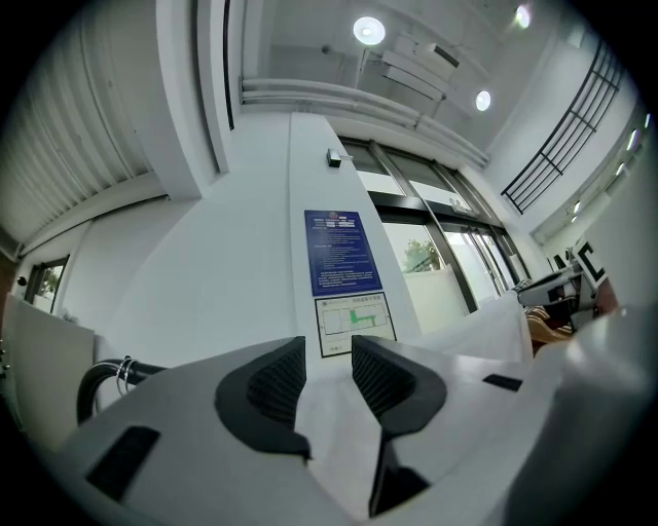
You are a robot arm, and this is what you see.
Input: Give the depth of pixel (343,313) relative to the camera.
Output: Somewhere near 1.8 ft.
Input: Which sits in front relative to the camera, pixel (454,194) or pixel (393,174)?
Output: Should be pixel (393,174).
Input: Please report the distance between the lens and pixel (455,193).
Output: Looks like 8.0 ft.
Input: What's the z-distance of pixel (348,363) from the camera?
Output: It's 1.5 ft away.
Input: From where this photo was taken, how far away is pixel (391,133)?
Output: 7.6 ft.
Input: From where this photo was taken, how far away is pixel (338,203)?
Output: 2.8 ft, roughly.
